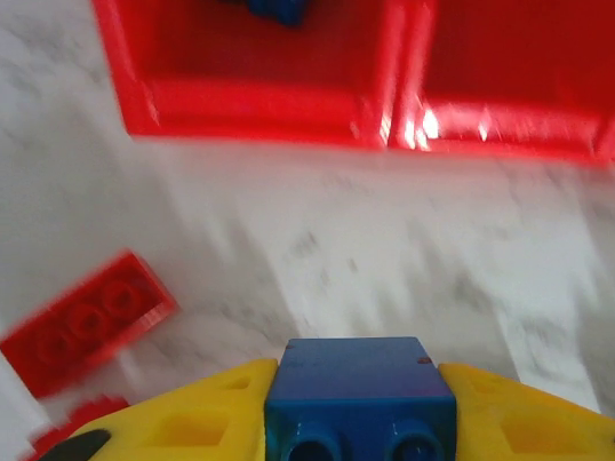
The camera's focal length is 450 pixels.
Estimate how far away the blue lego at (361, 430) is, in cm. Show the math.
Physical size ≈ 3.2 cm
Edges: (266, 430), (455, 430)
Size in the image = 455 − 266 = 189 px
Distance = focal length × physical size ÷ size in the image = 450 × 3.2 ÷ 189 = 7.6 cm
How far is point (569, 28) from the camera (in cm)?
26.1
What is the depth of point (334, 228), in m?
0.234
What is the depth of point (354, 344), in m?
0.105
